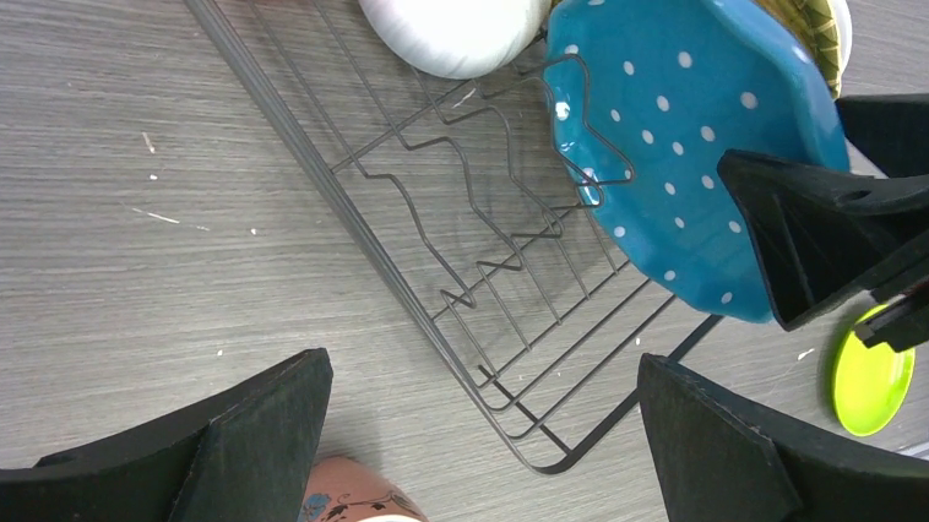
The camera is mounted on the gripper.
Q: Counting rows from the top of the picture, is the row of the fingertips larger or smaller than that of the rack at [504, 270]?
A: larger
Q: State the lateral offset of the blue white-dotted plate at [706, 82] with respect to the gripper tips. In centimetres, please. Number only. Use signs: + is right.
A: 10
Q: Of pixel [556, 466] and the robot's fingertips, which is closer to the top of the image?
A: the robot's fingertips
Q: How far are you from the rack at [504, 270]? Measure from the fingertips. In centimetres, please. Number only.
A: 23
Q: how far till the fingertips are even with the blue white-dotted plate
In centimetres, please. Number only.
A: 14
